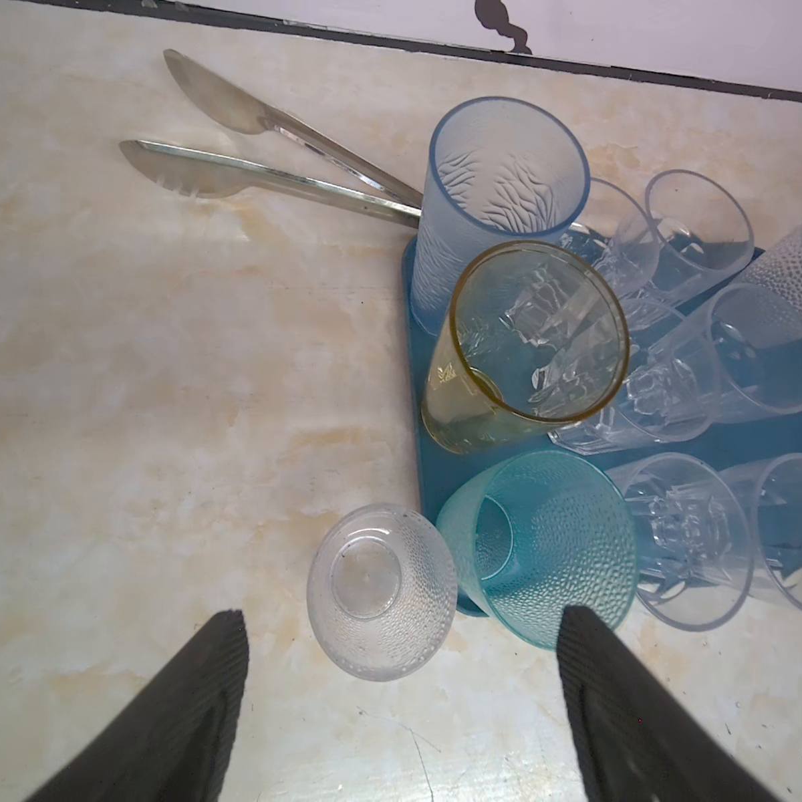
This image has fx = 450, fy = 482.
Q: The frosted tumbler seen at (509, 207) - right of the hand or not?
A: Yep.
Q: Looking through the wrist camera, do I go up or down to face the frosted tumbler seen at (509, 207) head-on? Tell me briefly.
A: Should be up.
Q: How far forward is the frosted tumbler seen at (509, 207), measured from the fingertips along where the gripper points? Round it. Tell me briefly.
A: Around 25 cm to go.
